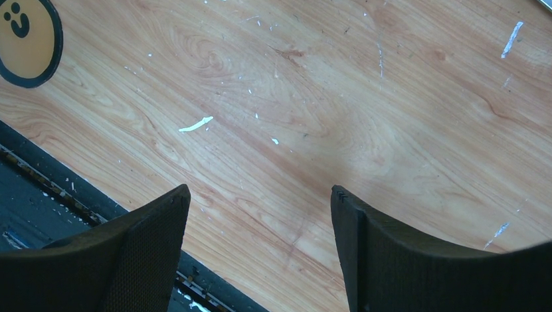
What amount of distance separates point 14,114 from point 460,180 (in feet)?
1.347

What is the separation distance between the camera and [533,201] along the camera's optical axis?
0.715ft

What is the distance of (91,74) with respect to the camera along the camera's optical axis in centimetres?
25.8

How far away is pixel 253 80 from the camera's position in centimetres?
23.7

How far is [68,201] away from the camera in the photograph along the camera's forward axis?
0.945 feet

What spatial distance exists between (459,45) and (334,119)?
0.104 meters

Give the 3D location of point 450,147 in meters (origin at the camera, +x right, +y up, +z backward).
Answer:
(0.135, 0.007, -0.221)

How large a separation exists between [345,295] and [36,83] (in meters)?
0.348

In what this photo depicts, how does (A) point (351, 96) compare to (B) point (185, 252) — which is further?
(B) point (185, 252)

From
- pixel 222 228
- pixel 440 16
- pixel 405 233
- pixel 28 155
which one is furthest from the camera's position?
pixel 28 155

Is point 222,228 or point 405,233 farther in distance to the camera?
point 222,228

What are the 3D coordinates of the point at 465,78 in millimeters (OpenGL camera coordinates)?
(141, 58, -213)

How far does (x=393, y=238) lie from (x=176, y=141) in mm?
217

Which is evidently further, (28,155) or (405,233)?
(28,155)

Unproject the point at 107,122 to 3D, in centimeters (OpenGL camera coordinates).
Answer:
(-15.7, 3.1, -26.3)

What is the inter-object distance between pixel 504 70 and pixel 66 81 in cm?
36.8

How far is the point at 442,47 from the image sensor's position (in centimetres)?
21.2

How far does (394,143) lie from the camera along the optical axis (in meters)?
0.227

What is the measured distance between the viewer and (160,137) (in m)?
0.257

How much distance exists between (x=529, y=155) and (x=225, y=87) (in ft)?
0.789

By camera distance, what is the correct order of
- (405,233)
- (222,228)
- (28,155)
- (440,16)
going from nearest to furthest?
(405,233) < (440,16) < (222,228) < (28,155)

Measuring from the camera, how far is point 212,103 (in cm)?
24.5

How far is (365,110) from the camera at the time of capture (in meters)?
0.227
